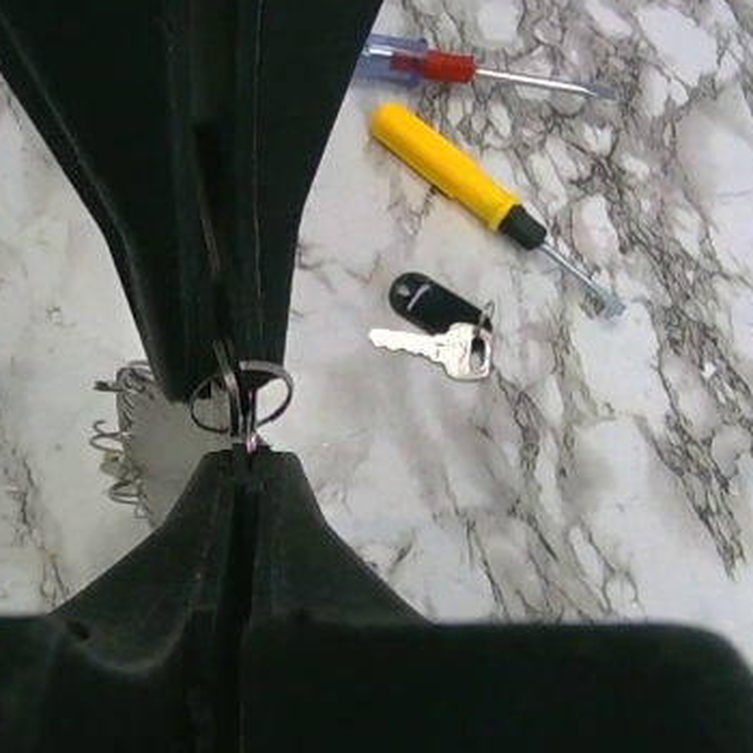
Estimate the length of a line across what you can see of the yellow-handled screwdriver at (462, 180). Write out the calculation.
True size: about 14.6 cm
Endpoints: (377, 112), (622, 308)
Apparent size = sqrt((622 - 377)^2 + (308 - 112)^2) = 314 px
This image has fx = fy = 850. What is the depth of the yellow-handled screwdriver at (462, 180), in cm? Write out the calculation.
Distance = focal length * true size / apparent size = 850 * 14.6 / 314 = 39.5 cm
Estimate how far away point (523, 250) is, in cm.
39.4
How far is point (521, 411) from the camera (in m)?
0.360
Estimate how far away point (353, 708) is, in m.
0.031
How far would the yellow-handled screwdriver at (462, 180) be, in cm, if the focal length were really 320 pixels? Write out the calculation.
Distance = focal length * true size / apparent size = 320 * 14.6 / 314 = 14.9 cm
